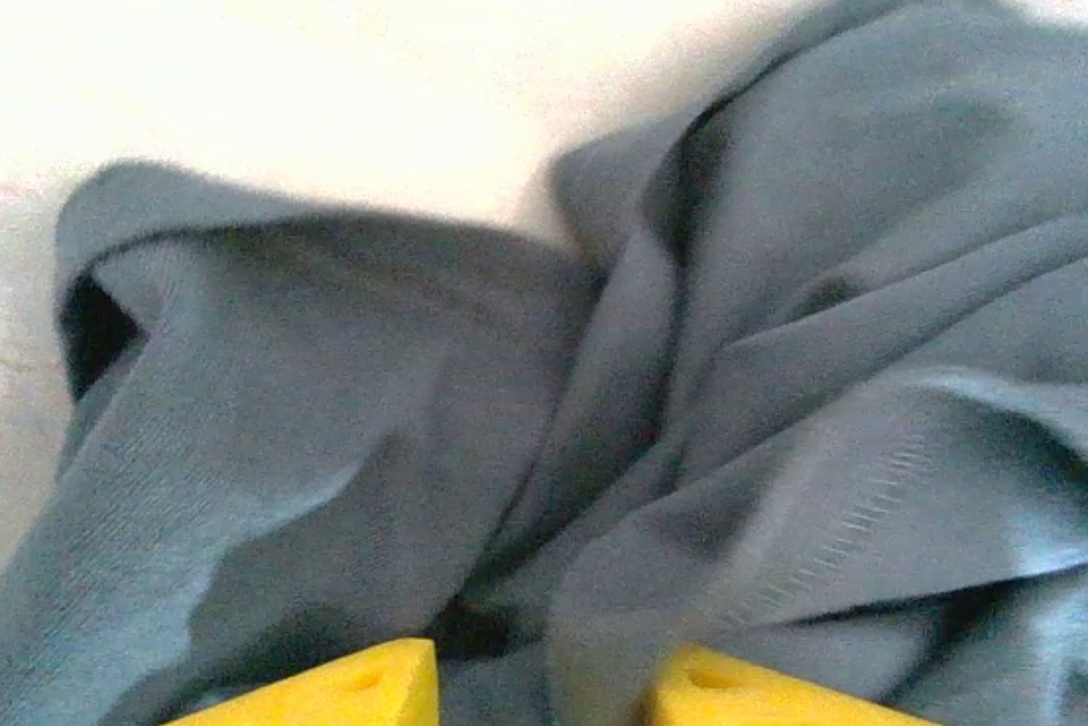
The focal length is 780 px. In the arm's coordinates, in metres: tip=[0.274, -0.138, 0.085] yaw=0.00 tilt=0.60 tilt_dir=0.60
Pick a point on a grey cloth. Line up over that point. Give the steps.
Grey cloth: pixel (829, 425)
Where the gripper would land: (534, 680)
Gap right in the image ≈ 0.030 m
Gap up in the image ≈ 0.031 m
Image right, in the arm's axes = (cos(yaw), sin(yaw)) = (cos(0.00), sin(0.00)) = (1.000, 0.000)
Image up, in the arm's axes = (-sin(yaw), cos(yaw)) = (0.000, 1.000)
Move = gap right × image right + gap up × image up = 0.030 × (1.000, 0.000) + 0.031 × (0.000, 1.000) = (0.030, 0.031) m
Target = tip + move = (0.274, -0.138) + (0.030, 0.031) = (0.304, -0.107) m
Length of the move = √(0.030² + 0.031²) = 0.043 m
Lined up already (within 0.02 m)? 0.043 ≥ 0.02, so no
